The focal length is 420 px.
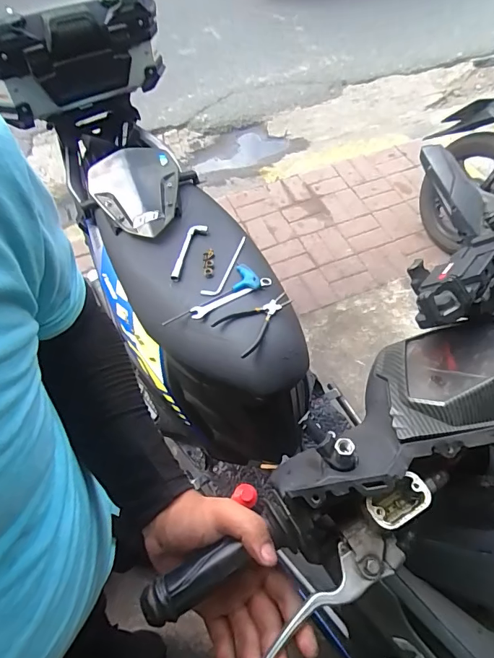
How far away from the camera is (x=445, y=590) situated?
0.444 metres

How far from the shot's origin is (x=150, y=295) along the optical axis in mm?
888

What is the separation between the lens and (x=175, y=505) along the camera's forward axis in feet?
1.177

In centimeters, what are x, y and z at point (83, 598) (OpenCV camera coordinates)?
(-14.3, 23.6, 36.7)

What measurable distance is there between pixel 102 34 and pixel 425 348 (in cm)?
94.6

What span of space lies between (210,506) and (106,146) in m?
0.981

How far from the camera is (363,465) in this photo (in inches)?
13.25

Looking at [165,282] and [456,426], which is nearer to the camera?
[456,426]

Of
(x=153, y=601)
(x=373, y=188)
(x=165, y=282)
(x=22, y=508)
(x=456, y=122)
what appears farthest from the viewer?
(x=373, y=188)

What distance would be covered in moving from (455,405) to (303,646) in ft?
0.737

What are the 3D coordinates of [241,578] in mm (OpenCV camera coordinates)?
(-5, 213, 357)

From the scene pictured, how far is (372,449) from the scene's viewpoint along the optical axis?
1.145ft

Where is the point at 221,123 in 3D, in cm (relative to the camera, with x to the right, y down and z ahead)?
(-15.9, -127.5, 259.0)

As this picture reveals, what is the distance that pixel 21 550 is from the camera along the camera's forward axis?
288mm

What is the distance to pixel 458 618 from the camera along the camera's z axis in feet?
1.458

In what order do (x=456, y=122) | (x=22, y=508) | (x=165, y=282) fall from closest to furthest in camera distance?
(x=22, y=508), (x=165, y=282), (x=456, y=122)

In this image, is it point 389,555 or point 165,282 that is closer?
point 389,555

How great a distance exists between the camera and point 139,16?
3.105 feet

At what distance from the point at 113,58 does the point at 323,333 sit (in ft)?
3.862

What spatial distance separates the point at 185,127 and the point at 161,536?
8.524ft

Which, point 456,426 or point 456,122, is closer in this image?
point 456,426

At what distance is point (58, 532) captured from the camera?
1.047ft

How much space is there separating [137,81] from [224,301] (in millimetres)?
661
